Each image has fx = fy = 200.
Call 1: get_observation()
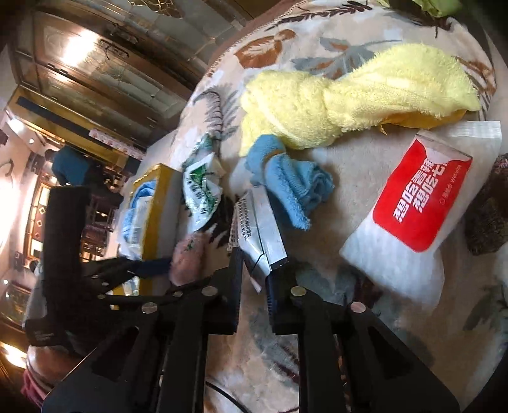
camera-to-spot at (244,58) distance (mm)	274
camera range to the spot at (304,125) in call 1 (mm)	114
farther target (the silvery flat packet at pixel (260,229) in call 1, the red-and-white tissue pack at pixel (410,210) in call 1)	silvery flat packet
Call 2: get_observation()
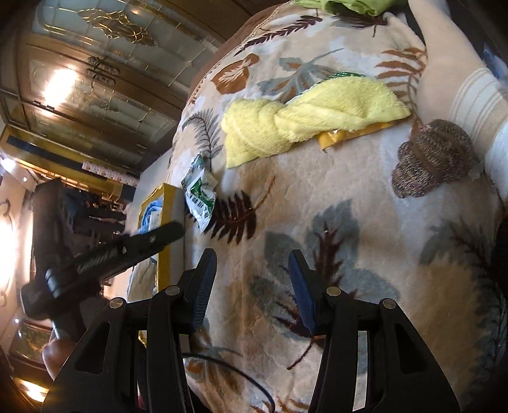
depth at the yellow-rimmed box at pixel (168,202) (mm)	295
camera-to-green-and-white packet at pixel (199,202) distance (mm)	279
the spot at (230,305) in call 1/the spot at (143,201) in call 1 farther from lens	spot at (143,201) in call 1
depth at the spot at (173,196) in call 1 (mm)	249
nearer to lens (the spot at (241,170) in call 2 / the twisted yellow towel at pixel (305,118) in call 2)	twisted yellow towel at pixel (305,118) in call 2
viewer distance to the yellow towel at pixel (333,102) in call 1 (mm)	90
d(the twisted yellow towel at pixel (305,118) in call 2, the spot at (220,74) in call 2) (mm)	349
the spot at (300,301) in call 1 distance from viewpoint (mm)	71
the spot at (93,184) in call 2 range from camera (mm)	2016
